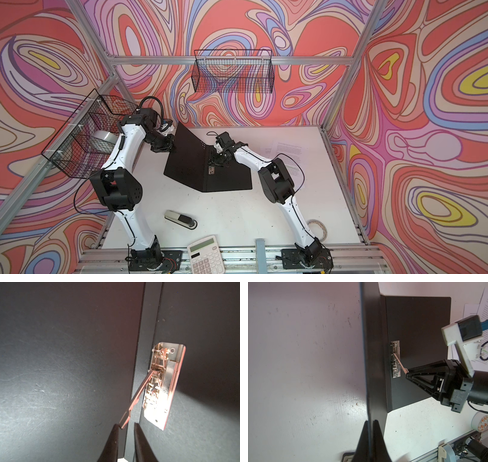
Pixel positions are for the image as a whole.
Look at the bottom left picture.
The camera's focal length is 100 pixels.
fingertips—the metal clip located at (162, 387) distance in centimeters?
6.2
